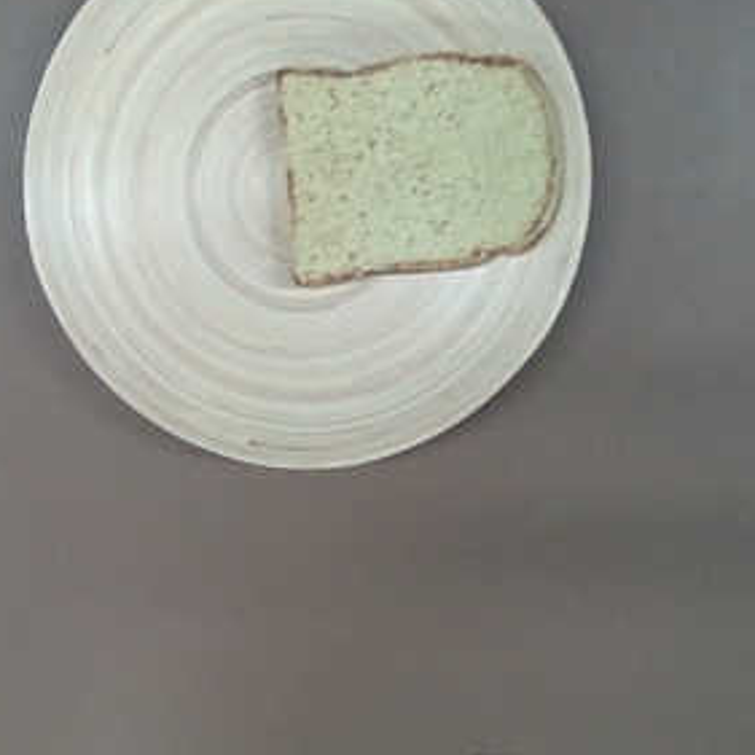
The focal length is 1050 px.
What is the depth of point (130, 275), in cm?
58.9
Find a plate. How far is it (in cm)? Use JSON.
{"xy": [154, 157], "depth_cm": 58.0}
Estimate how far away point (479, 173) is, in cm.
54.3
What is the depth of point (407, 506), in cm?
62.6
